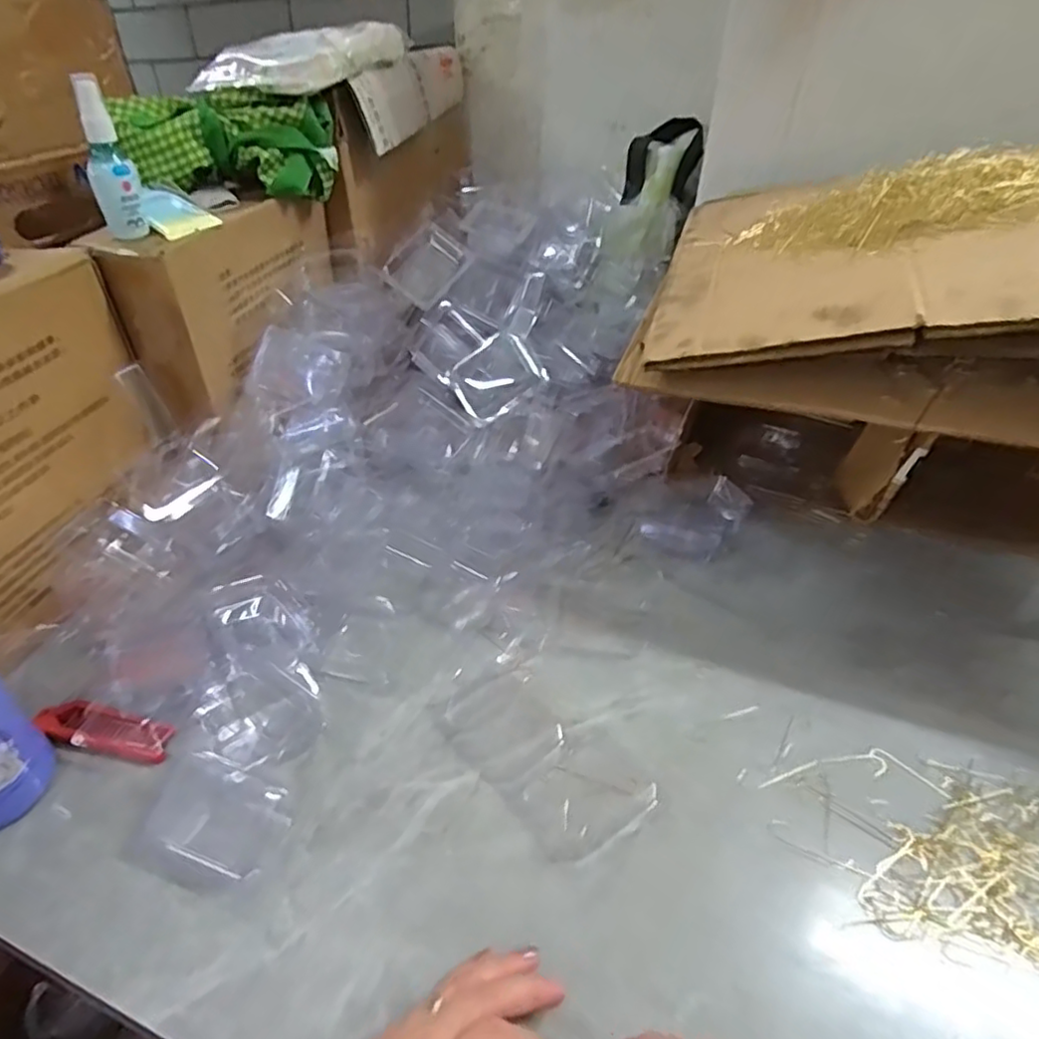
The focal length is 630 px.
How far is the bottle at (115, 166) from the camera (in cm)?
52.4
